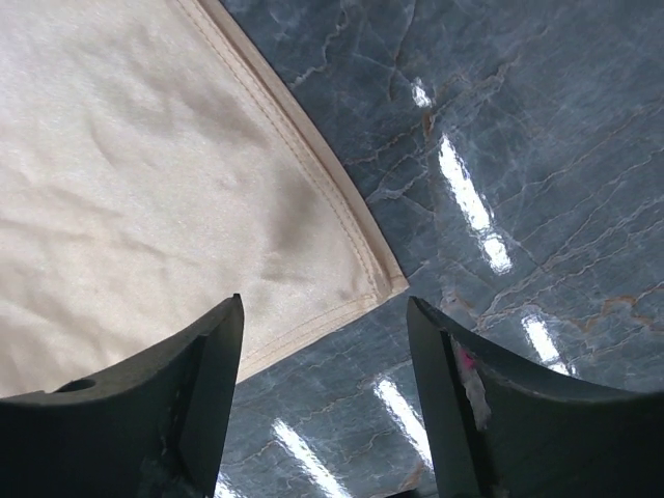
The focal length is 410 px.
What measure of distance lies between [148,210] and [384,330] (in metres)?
0.12

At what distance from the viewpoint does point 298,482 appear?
0.25m

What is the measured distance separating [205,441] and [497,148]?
143 millimetres

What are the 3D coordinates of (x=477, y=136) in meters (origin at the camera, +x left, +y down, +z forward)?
(-0.058, -0.044, 0.158)

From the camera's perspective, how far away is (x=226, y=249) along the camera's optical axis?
0.19 meters

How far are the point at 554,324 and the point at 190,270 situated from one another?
0.17 m

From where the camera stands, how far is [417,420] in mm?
222

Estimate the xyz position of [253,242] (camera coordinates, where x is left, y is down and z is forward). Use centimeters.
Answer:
(3.5, -0.4, 18.6)

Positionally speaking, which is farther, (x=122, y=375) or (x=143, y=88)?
(x=143, y=88)

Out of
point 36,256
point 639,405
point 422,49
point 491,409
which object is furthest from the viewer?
point 36,256

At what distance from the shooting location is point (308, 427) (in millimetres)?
231

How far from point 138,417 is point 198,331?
42mm

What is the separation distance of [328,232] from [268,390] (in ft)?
0.33

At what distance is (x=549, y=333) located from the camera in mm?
191

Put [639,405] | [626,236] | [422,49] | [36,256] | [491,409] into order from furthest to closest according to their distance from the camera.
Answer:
[36,256], [626,236], [422,49], [491,409], [639,405]

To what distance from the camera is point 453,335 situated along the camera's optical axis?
0.337ft

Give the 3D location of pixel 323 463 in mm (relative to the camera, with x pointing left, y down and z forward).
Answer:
(4, 128, 242)

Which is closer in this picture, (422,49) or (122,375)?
(122,375)

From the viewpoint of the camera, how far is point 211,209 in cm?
18.1

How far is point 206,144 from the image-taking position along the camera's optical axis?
169mm

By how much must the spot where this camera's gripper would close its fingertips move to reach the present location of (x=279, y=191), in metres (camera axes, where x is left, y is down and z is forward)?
(0.020, -0.046, 0.026)

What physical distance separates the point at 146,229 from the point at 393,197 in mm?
114

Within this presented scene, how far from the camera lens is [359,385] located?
0.21 metres

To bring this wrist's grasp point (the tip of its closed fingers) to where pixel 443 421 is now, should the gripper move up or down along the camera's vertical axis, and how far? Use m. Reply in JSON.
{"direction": "down", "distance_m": 0.023}

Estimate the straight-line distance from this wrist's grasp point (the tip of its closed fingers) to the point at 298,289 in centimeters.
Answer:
4.7

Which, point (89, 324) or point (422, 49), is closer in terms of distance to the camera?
point (422, 49)

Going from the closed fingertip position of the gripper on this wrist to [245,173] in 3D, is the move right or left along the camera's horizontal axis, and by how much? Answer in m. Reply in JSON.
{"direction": "left", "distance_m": 0.034}
